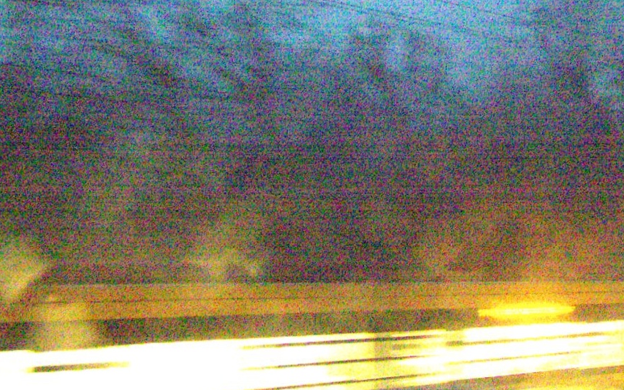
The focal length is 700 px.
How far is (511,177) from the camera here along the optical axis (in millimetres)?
32107

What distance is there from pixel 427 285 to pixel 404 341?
1.18m

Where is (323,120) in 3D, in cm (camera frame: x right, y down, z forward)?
(56, -334, 3345)

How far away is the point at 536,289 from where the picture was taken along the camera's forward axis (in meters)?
15.2

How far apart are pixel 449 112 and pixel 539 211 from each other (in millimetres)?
6145

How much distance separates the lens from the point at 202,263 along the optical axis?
1275cm

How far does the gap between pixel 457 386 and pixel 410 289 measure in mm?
5576

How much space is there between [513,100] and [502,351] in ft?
74.3

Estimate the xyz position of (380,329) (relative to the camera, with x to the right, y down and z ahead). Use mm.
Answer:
(1320, 2482, 13209)

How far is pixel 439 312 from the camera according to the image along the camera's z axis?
13.9m

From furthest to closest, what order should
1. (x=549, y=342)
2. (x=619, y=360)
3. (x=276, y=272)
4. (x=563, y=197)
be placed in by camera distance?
(x=563, y=197)
(x=619, y=360)
(x=276, y=272)
(x=549, y=342)

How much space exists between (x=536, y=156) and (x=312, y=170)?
11.2 meters

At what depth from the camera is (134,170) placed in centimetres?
3344

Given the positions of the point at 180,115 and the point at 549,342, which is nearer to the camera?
the point at 549,342

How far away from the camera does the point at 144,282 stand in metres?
11.1

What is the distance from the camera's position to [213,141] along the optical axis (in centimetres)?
3110

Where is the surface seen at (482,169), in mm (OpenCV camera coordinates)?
(7437, -1046, 30353)

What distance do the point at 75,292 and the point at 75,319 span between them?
0.39 m

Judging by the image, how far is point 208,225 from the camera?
112 feet

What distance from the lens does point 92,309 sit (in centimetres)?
1069

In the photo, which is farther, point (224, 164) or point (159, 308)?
point (224, 164)

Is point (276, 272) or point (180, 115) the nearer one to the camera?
point (276, 272)

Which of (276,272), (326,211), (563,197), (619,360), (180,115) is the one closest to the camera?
(276,272)
